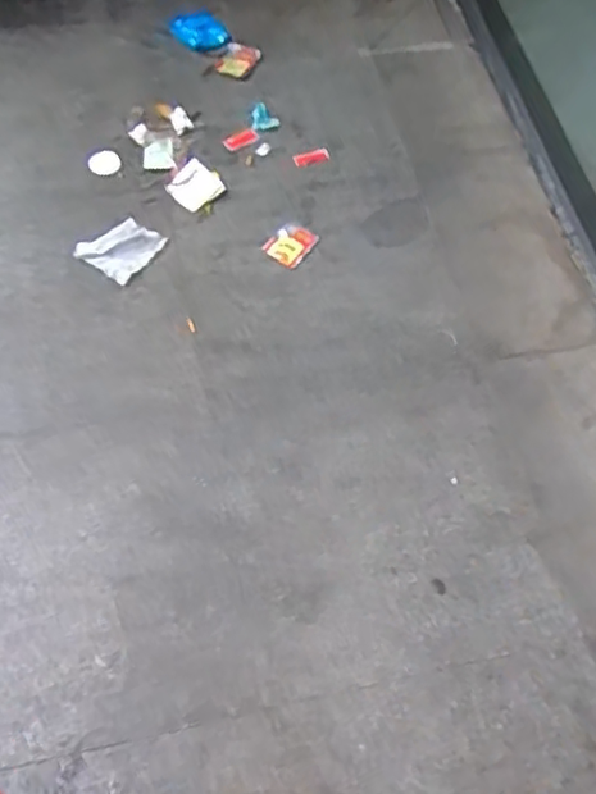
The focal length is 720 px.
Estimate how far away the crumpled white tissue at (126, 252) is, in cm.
155.1
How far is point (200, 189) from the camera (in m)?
1.607
